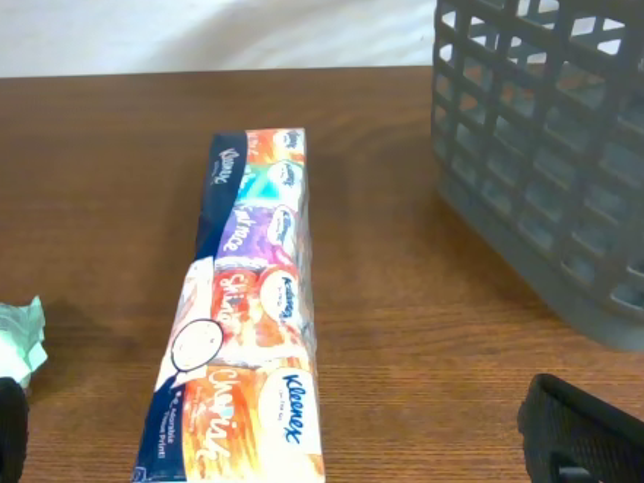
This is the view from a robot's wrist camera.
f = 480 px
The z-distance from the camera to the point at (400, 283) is 323 millimetres.
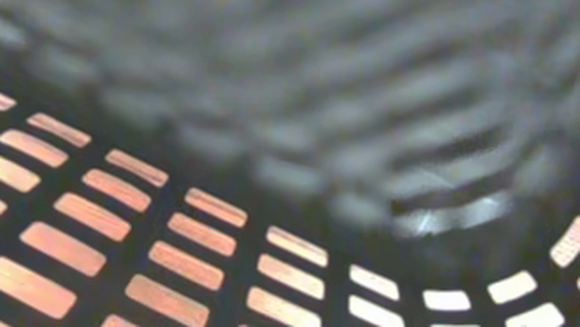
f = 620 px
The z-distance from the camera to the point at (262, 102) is 265 millimetres.
